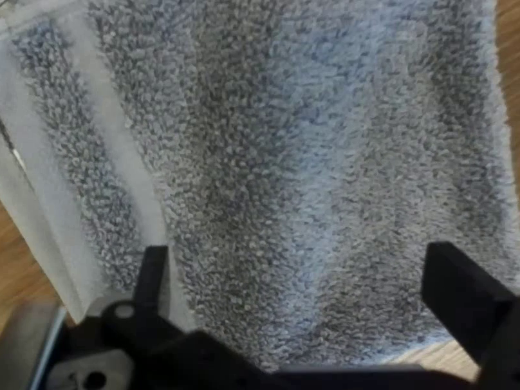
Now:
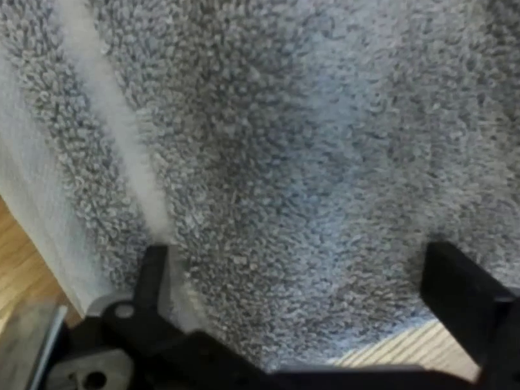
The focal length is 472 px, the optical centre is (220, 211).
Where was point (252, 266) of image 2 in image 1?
hidden
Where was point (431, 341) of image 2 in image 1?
out of view
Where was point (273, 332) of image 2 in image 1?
out of view
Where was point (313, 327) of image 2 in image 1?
out of view
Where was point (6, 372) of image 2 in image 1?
on the gripper
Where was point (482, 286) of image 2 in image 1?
on the gripper
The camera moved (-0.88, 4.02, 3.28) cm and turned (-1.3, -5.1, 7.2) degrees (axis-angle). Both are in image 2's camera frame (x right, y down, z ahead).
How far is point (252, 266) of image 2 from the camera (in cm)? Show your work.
In image 1: hidden, so can't triangulate
Depth ≈ 16.5 cm
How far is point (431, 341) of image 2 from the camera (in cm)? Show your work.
In image 1: out of view, so can't triangulate
Depth ≈ 19.0 cm
